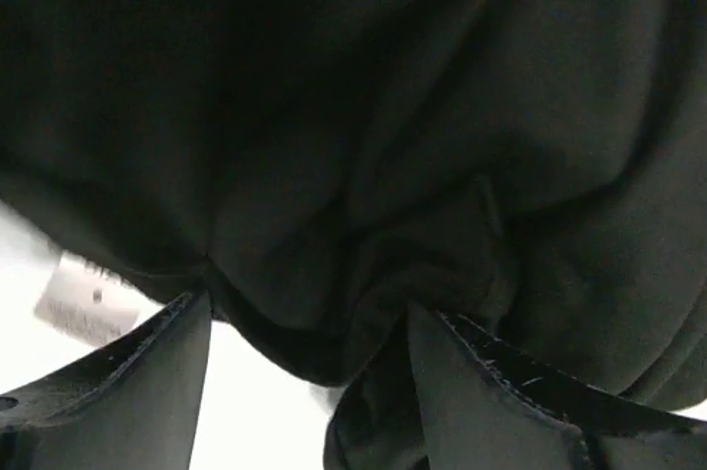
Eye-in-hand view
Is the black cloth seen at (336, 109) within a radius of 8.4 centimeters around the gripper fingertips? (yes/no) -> yes
